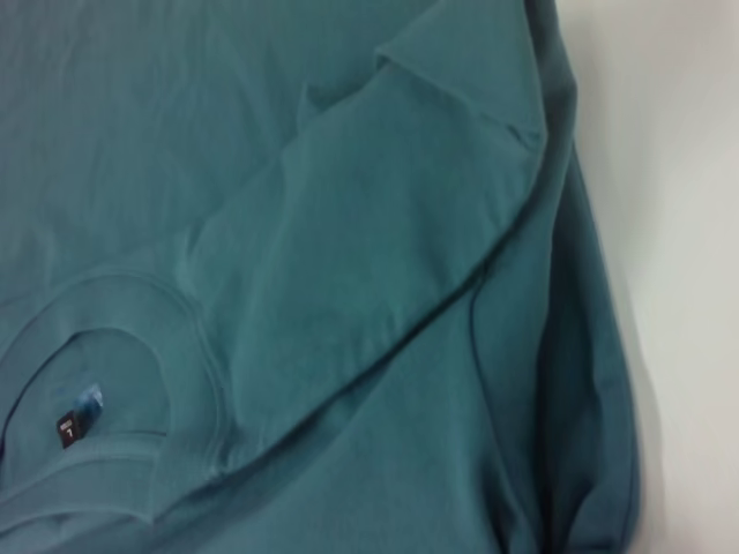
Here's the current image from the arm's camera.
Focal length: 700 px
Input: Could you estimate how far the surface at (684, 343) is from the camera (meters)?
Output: 0.19 meters.
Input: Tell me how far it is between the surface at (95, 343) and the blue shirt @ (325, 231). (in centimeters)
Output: 16 centimeters.
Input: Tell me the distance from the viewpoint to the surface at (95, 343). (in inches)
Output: 13 inches.
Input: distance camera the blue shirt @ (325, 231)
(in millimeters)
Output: 226 millimeters.
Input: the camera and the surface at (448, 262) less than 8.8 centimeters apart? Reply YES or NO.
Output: NO.
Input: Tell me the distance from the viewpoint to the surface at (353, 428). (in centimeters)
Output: 21 centimeters.
